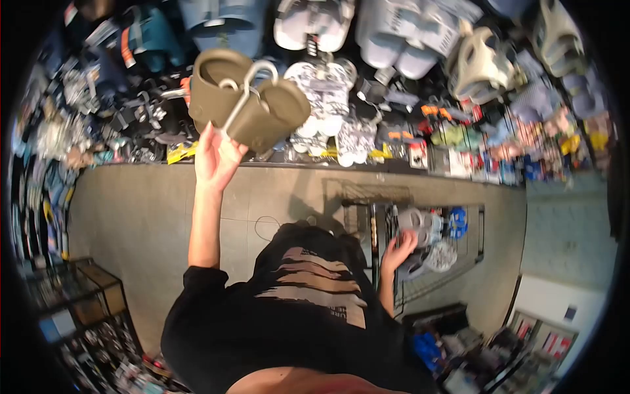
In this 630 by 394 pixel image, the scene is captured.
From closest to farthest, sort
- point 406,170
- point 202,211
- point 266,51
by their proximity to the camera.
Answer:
point 202,211
point 266,51
point 406,170

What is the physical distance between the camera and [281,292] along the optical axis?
271 millimetres

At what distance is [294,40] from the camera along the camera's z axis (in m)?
0.416

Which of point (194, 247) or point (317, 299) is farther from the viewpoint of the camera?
point (194, 247)

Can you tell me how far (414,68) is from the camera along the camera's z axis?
43.2cm

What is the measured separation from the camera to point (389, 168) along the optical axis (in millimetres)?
1518

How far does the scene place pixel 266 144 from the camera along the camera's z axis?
0.361m

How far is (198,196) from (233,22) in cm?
41.8

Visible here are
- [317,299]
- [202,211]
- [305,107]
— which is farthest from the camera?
[202,211]

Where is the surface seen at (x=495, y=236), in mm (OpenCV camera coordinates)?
(2186, 549, 1689)

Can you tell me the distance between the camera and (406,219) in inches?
39.80

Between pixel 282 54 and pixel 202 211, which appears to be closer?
pixel 202 211

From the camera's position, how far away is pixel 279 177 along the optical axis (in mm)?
1563

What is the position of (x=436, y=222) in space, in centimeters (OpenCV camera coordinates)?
(69.4, 17.9, 100.8)

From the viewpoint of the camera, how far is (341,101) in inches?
24.86

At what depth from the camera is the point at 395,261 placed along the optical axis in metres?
0.563

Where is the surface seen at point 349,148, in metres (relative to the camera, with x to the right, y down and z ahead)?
(0.162, -0.213, 0.982)

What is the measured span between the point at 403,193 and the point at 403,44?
1.450 metres

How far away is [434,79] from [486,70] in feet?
1.283

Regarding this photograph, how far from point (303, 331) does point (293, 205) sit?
4.525 ft

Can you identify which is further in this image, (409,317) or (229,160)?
(409,317)

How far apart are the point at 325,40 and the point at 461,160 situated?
1.637m

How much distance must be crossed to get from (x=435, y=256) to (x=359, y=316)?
964mm
